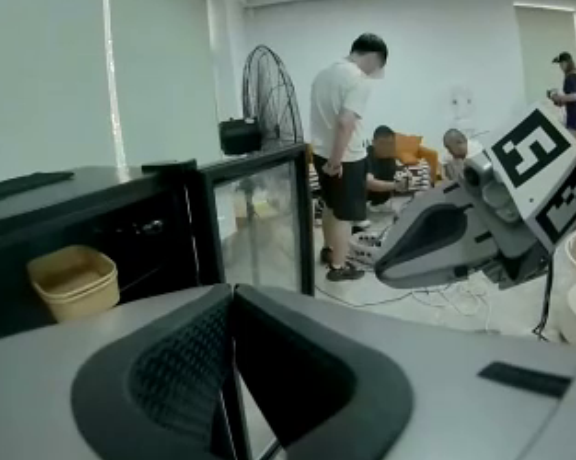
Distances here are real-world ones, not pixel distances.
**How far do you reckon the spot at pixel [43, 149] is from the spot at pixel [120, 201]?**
90.8 cm

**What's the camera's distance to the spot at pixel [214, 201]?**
47.3 cm

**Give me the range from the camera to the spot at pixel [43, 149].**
82.7 cm

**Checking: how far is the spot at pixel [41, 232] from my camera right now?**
25.9 cm

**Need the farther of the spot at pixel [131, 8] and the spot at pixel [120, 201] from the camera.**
The spot at pixel [131, 8]

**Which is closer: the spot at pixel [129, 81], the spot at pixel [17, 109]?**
The spot at pixel [17, 109]

